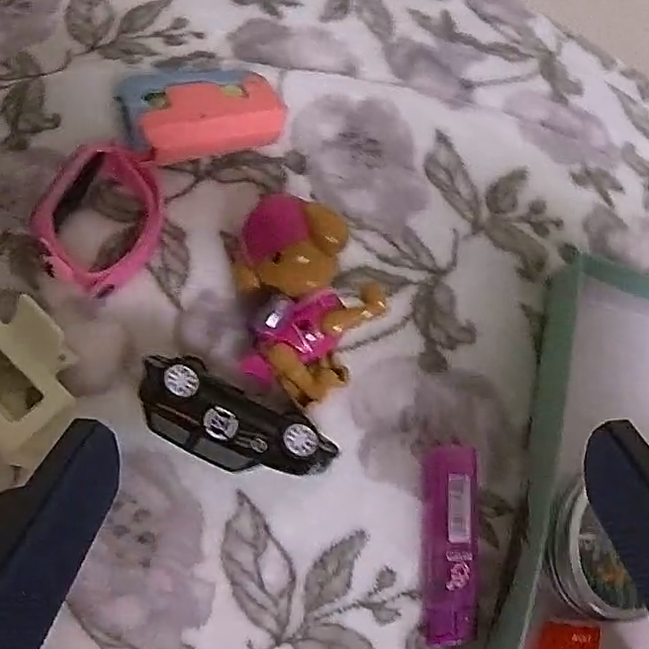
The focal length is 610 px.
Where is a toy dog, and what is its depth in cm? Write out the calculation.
Pixel: (292, 241)
Endpoints: (253, 378), (342, 217)
Size in pixels = sqrt((342 - 253)**2 + (378 - 217)**2) = 184 px
True size ~ 6.9 cm
Depth = focal length * true size / size in pixels = 610 * 6.9 / 184 = 22.9 cm
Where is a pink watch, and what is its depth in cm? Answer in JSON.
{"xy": [66, 192], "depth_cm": 22.7}
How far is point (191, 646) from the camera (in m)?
0.18
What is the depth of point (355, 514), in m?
0.22
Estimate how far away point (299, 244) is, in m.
0.22
